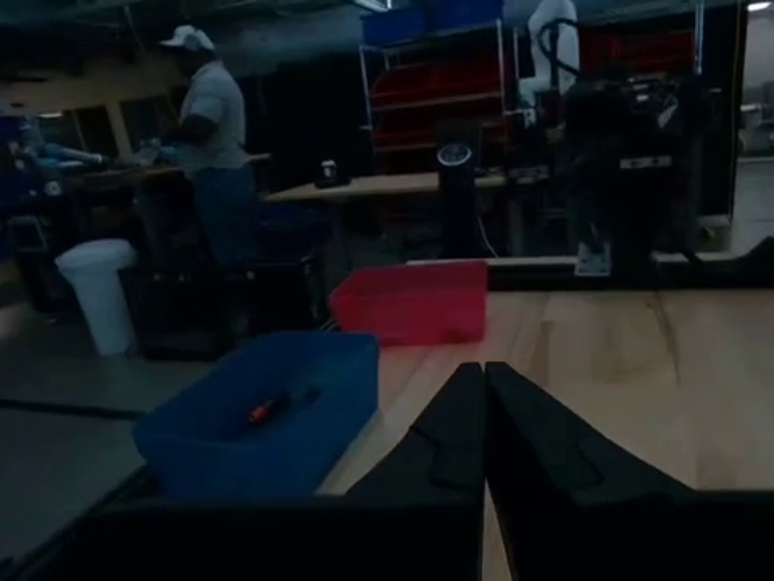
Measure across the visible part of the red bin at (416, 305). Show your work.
True span ≈ 17.9 cm
Opposite edges: (333, 308), (486, 301)
Span in the image = sqrt((486 - 333)^2 + (308 - 301)^2) = 153 px
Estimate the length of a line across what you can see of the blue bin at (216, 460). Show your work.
True span ≈ 17.6 cm
Opposite edges: (145, 416), (370, 416)
Span in the image = 370 - 145 = 225 px
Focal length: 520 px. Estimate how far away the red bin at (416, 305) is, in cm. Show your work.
Distance = focal length * true span / span in the image = 520 * 17.9 / 153 = 60.8 cm
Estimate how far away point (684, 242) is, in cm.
72.2
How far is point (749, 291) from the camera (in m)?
0.68
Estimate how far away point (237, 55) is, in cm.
457.5
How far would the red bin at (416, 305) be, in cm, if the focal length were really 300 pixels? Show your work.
Distance = focal length * true span / span in the image = 300 * 17.9 / 153 = 35.1 cm
